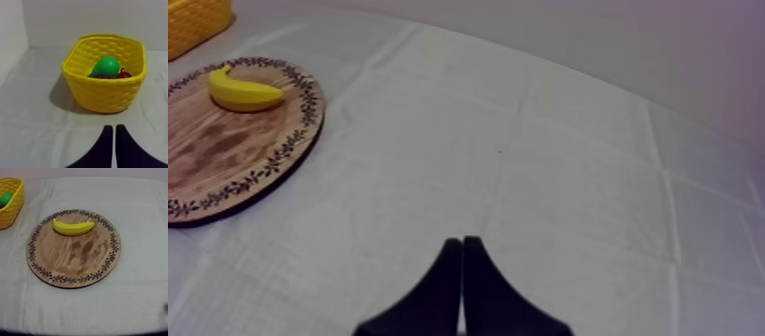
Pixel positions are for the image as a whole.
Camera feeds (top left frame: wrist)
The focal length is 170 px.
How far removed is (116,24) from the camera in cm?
61.7

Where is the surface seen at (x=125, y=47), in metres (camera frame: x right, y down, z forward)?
(0.121, -0.106, 0.490)

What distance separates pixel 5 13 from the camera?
51.6 centimetres

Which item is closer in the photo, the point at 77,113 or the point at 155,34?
the point at 77,113

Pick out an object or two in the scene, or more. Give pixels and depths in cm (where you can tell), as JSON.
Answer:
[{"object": "pear", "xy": [106, 66], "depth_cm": 45.0}, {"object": "small red fruit", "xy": [123, 74]}, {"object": "basket", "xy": [104, 95], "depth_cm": 35.0}]

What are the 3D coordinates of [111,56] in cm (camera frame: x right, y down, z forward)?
(7.5, -7.4, 46.7)

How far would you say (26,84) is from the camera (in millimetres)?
514

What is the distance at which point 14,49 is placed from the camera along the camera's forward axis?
61.1cm

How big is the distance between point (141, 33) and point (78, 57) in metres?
0.301

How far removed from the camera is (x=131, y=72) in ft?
1.550

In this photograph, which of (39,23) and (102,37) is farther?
(39,23)

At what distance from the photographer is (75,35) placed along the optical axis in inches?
26.28

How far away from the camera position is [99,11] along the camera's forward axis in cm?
59.9

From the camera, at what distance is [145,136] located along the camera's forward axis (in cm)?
33.9

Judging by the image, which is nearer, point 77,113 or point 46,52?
point 77,113

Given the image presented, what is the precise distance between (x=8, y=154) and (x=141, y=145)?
11.14 inches

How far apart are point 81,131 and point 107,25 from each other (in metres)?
0.425

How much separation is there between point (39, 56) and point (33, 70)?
4.02 inches
